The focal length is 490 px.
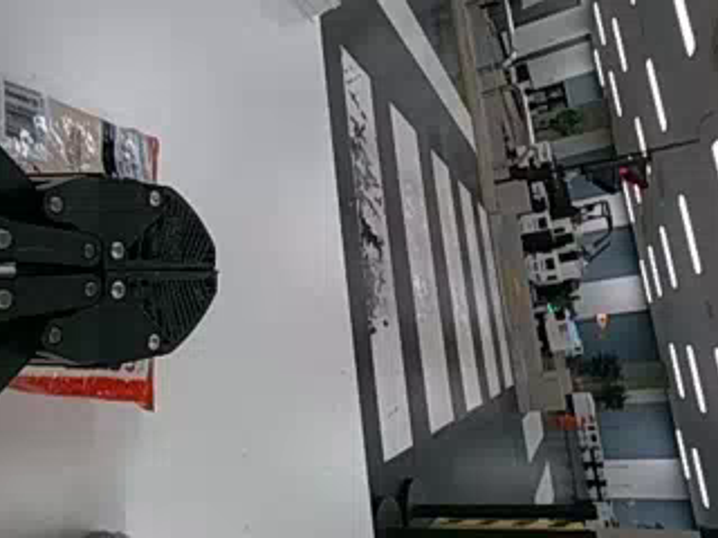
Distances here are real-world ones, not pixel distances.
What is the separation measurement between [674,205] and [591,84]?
7364 millimetres

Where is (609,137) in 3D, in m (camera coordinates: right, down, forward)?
(7.042, -3.700, 13.512)

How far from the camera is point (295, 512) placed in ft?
1.40

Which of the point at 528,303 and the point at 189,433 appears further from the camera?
the point at 528,303

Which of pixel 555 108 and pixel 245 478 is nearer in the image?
pixel 245 478

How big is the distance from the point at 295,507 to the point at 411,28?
15.341 feet

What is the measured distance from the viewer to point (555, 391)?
20.079 feet

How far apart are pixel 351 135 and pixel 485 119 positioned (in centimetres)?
462.7

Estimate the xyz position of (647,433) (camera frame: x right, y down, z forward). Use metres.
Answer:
(7.345, 4.204, 12.219)

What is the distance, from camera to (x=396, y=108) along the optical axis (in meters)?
3.50

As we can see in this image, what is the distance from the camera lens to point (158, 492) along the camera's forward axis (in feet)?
1.00

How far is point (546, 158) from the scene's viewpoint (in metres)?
8.87

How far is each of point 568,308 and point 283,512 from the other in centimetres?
934.2

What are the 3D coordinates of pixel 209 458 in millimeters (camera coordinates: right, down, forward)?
(-106, 135, 349)

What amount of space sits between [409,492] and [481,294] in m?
3.00

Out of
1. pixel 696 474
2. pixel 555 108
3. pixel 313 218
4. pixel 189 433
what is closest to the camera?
pixel 189 433

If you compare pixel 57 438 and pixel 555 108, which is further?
pixel 555 108

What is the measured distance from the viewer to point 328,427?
502mm

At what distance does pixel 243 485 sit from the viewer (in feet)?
1.23

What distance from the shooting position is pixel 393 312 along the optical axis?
2.79 metres

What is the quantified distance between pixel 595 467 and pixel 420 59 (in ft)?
39.33

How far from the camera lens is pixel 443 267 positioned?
3957 mm

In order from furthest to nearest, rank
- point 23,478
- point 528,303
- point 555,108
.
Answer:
point 555,108 > point 528,303 > point 23,478
